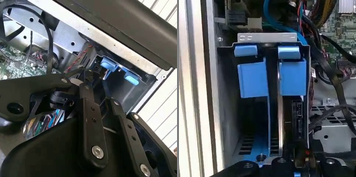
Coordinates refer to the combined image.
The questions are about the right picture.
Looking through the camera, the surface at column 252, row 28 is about 0.203 metres away.
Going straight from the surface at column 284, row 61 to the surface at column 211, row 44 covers 0.054 metres.
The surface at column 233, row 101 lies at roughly 0.216 metres from the camera.
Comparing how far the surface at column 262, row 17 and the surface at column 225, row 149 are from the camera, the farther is the surface at column 262, row 17.
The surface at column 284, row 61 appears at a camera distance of 0.157 metres.
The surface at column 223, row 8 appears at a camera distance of 0.166 metres.
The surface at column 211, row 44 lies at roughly 0.143 metres from the camera.
